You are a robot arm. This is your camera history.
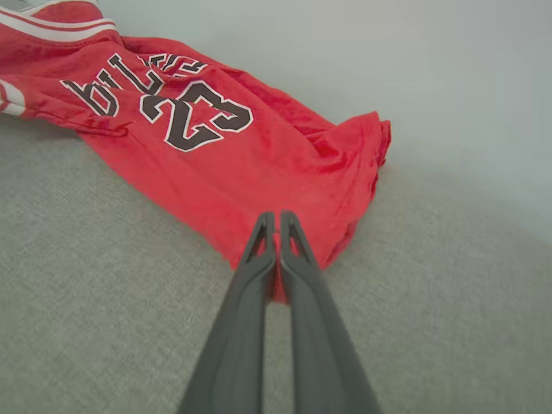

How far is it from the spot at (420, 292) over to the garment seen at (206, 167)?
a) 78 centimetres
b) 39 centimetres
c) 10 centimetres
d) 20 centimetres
d
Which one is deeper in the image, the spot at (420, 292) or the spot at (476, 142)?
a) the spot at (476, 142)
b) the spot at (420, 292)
a
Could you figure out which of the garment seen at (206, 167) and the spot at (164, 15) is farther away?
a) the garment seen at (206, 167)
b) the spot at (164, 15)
b
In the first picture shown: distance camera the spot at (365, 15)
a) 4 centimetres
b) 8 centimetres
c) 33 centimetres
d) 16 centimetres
c
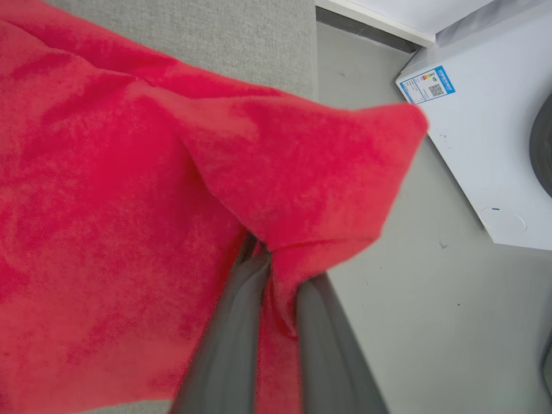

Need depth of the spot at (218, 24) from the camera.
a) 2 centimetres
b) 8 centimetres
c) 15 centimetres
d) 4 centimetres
c
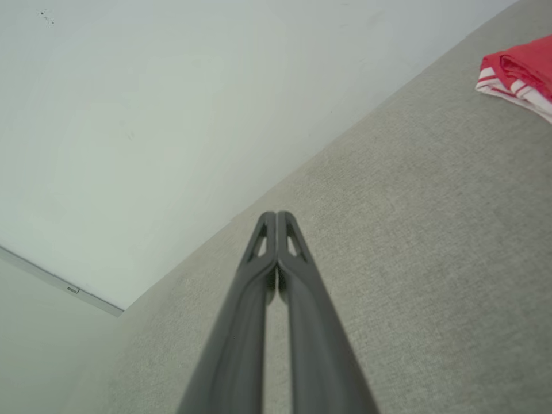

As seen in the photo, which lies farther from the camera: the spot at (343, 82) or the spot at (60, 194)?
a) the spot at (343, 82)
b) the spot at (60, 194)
b
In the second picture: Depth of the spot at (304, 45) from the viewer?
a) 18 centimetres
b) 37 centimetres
a
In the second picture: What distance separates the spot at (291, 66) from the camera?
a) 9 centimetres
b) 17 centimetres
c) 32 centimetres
b
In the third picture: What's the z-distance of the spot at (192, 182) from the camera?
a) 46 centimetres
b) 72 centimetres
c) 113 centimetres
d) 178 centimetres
b
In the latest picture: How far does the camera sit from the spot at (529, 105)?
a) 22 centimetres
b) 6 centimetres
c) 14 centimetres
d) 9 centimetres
a
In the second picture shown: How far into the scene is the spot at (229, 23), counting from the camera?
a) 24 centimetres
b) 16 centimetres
b
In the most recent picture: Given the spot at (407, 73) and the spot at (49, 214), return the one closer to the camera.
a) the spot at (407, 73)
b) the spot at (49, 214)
a
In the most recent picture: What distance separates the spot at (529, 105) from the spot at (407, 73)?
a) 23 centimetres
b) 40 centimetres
b
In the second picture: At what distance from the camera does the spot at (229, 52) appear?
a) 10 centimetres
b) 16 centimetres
b
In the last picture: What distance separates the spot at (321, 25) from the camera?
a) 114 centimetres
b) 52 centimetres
b
